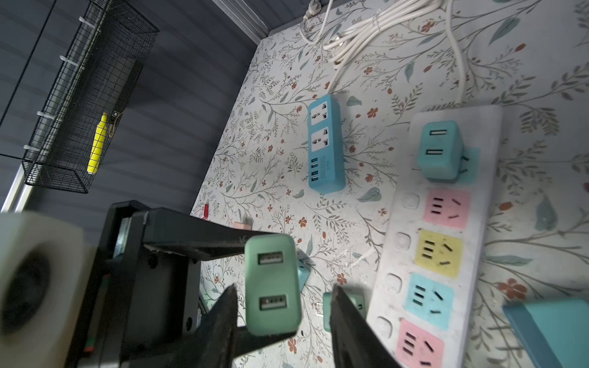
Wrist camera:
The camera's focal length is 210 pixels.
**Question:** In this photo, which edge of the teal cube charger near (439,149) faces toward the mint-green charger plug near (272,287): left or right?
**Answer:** Left

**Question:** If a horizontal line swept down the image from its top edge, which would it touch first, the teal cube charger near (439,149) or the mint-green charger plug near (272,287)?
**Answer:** The teal cube charger

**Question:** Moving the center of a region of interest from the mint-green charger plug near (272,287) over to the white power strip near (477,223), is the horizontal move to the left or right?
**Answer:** Right

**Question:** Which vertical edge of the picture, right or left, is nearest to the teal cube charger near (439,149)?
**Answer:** Right

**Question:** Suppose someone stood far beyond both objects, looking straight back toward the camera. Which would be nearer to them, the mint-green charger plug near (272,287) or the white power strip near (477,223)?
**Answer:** The white power strip

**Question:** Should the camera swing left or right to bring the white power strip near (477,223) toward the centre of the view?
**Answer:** Right

